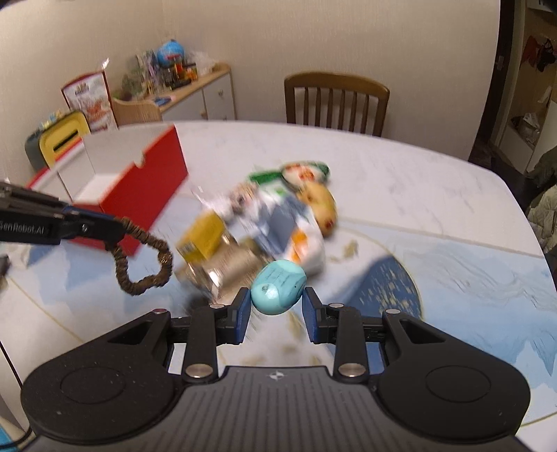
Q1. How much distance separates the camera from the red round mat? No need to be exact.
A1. The camera can't see the red round mat from here.

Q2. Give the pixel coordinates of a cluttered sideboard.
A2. <195, 87>

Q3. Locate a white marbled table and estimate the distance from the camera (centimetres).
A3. <400, 181>, 43 cm

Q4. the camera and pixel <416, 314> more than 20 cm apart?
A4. Yes

